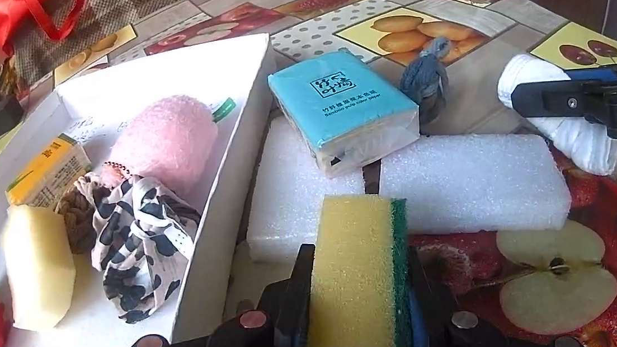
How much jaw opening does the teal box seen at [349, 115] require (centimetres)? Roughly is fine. 5 cm
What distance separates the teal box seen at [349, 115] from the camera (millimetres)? 144 mm
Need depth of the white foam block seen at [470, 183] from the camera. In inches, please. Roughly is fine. 6 in
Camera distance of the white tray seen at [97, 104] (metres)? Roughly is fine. 0.26 m
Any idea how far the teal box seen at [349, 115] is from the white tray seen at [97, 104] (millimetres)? 277 mm
